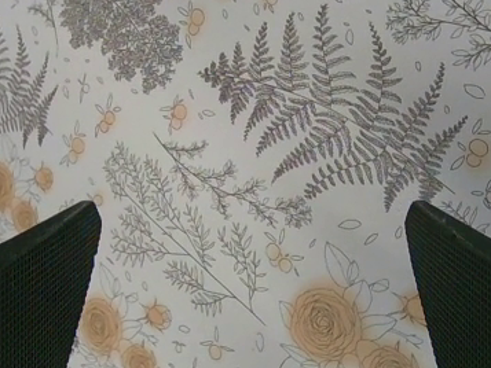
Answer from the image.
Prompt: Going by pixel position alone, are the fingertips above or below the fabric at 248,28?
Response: The fingertips appear below the fabric at 248,28 in the picture.

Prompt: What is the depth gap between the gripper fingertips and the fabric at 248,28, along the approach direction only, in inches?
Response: Still 6.9 inches.

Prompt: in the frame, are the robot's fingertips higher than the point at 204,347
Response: Yes.

